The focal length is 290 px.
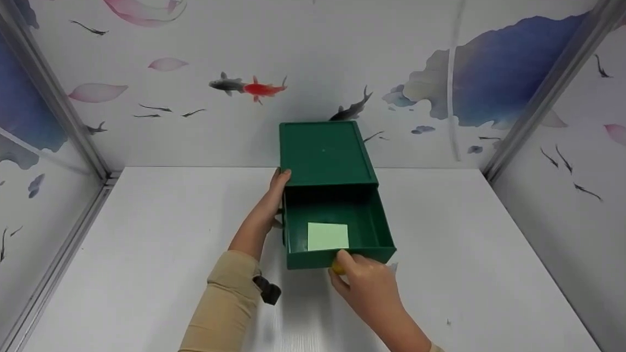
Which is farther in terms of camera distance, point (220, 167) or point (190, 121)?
point (220, 167)

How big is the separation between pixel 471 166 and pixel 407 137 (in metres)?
0.254

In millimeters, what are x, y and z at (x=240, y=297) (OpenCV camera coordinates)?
(-109, 182, 426)

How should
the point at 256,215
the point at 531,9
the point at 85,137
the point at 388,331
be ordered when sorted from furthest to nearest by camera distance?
the point at 85,137, the point at 531,9, the point at 256,215, the point at 388,331

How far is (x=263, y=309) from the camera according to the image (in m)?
0.592

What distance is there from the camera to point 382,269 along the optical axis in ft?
1.444

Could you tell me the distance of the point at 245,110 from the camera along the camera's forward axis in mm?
754

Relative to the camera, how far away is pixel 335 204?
60.0 cm

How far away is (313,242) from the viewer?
53.7 cm

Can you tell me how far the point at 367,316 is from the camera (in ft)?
1.364

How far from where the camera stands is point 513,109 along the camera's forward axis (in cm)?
81.2

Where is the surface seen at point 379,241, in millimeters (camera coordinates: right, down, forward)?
(127, 125, 562)

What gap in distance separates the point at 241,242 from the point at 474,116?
71.2cm

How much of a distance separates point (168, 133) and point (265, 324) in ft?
1.834

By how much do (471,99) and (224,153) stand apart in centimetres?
68.0

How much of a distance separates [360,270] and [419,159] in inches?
22.89

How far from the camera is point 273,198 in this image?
0.524 meters

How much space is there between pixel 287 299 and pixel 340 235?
0.193 m

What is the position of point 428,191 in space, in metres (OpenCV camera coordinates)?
(0.330, 0.044, 0.853)

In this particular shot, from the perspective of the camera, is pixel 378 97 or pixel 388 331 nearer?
pixel 388 331

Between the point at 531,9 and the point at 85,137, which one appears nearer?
the point at 531,9

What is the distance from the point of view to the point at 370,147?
34.25 inches

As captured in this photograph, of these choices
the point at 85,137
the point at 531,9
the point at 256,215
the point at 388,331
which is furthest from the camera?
the point at 85,137
